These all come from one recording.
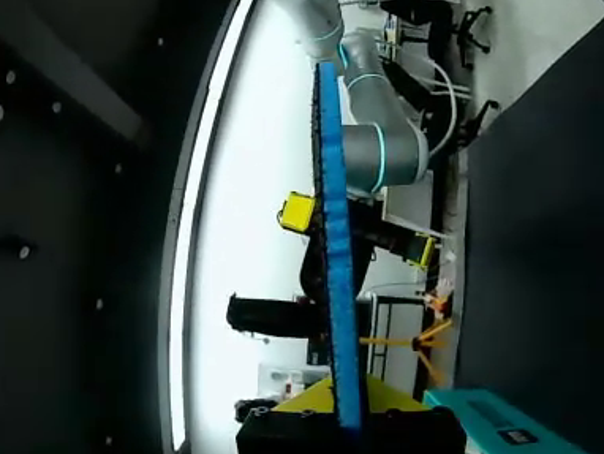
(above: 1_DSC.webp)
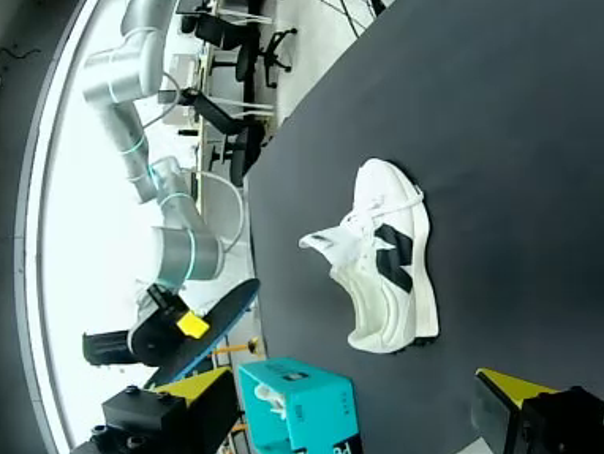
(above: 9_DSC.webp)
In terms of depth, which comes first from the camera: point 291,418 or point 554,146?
point 554,146
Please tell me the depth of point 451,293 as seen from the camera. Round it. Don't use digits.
forty-one centimetres
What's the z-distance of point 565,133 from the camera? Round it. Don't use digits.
twenty-six centimetres
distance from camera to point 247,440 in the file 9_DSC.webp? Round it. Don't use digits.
three hundred thirteen centimetres
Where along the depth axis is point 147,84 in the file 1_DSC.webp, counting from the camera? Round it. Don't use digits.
three hundred sixteen centimetres
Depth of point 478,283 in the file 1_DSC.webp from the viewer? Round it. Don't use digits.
seventy-seven centimetres
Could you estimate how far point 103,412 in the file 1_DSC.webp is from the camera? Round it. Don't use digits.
two hundred sixty-four centimetres
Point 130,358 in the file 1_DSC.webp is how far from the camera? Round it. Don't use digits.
two hundred eighty-four centimetres
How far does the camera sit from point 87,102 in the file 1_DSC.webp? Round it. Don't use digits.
one hundred ninety-four centimetres
